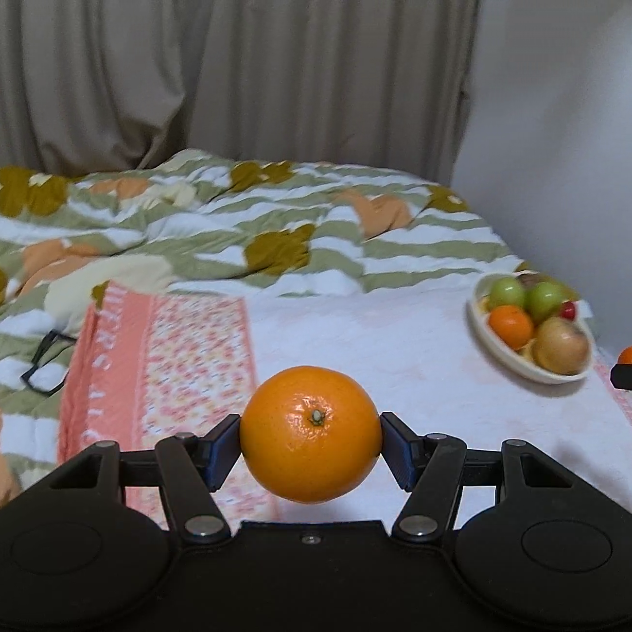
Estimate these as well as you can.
(1) Cropping away the half of the image without the part of the floral pink cloth @ (157, 367), which half would be kept, right or left?
Solution: left
(2) To move the bowl @ (479, 319) away from the middle of the image, do I slide it right or left?
Solution: right
